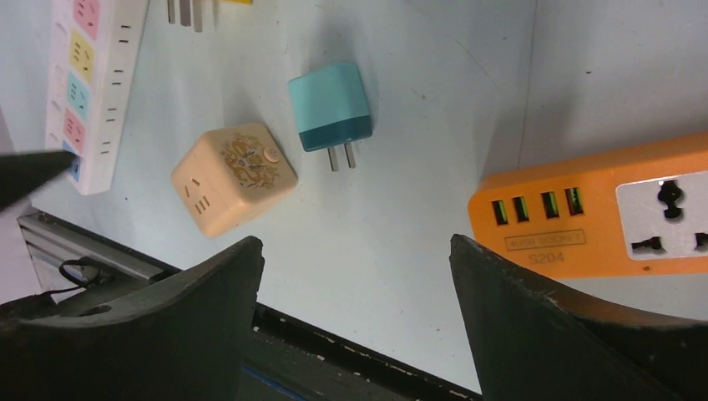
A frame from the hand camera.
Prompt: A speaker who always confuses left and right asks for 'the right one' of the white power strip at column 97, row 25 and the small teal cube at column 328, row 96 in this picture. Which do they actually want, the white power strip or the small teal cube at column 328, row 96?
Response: The white power strip.

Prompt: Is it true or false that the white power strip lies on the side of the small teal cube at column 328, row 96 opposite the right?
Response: True.

